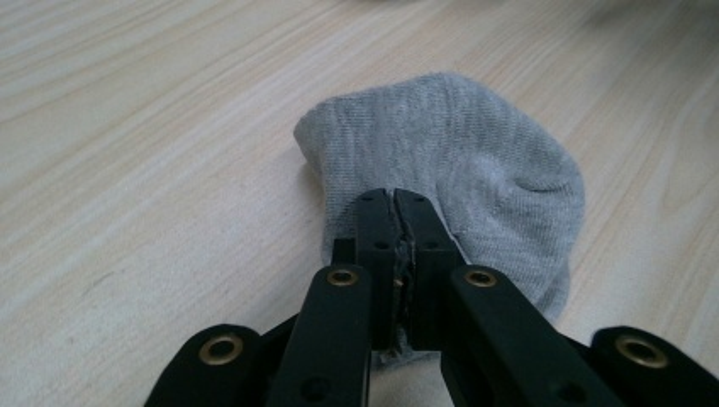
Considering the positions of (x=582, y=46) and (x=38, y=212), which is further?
(x=582, y=46)

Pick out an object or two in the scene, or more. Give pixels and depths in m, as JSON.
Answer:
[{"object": "sock", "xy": [475, 160], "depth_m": 0.105}]

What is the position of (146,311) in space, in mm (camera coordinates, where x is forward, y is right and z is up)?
(103, -60, -30)

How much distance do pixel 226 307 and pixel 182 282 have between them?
15 millimetres

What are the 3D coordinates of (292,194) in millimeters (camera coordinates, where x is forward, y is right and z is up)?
(123, -22, 3)

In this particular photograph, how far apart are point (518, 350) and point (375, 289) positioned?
3.0cm

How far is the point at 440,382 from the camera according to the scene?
0.095m

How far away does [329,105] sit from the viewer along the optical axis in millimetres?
94

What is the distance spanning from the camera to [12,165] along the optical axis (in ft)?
0.391

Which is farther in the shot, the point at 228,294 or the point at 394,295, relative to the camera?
the point at 228,294

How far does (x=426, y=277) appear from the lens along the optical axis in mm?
76

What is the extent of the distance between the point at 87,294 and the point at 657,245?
7.18 inches

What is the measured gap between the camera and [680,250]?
0.417ft

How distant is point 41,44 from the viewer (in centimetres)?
14.4

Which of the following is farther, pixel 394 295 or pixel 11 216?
pixel 11 216

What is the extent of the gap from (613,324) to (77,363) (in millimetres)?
153

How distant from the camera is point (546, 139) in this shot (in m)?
0.105

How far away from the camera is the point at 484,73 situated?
15.8 cm
